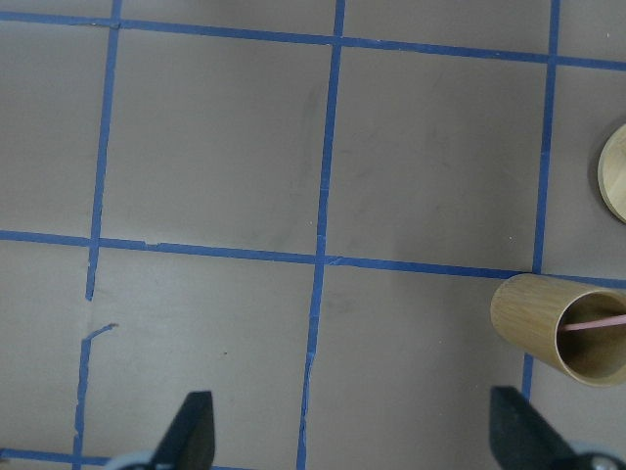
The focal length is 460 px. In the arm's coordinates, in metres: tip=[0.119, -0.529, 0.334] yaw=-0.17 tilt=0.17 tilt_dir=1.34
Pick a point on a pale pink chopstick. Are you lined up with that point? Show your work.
Pale pink chopstick: pixel (583, 325)
Spot straight below the gripper: (324, 306)
Offset right in the picture ≈ 0.233 m
Offset up in the picture ≈ -0.014 m
Picture right, in the arm's axes = (cos(yaw), sin(yaw)) = (cos(-0.17), sin(-0.17)) = (0.986, -0.169)
Picture up, in the arm's axes = (-sin(yaw), cos(yaw)) = (0.169, 0.986)
Move = offset right × picture right + offset up × picture up = 0.233 × (0.986, -0.169) + (-0.014) × (0.169, 0.986) = (0.227, -0.053) m
Goal = tip + move = (0.119, -0.529) + (0.227, -0.053) = (0.346, -0.582) m
Distance to move = √(0.227² + (-0.053)²) = 0.233 m
Lined up (within 0.02 m)? 0.233 ≥ 0.02, so no
